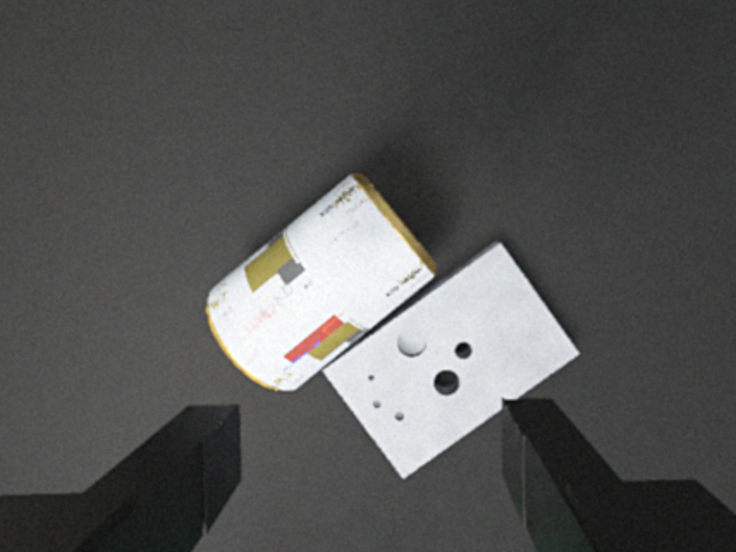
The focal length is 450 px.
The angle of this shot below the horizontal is 81 deg.
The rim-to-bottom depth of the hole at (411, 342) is 0.006 m.
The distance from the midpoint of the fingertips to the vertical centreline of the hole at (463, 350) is 0.052 m.
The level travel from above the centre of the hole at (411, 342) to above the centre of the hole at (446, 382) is 0.034 m.
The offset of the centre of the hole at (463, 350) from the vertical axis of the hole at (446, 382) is 0.023 m.
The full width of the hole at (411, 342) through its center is 0.019 m.
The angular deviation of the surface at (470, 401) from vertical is 90 deg.
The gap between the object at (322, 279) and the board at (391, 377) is 0.011 m.
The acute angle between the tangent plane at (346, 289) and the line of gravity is 74 deg.
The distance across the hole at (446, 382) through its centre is 0.017 m.
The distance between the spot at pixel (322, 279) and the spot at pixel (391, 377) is 0.097 m.
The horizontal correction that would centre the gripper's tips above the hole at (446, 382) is 0.057 m.
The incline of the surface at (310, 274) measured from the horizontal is 11 deg.
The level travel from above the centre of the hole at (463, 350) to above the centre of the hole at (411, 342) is 0.033 m.
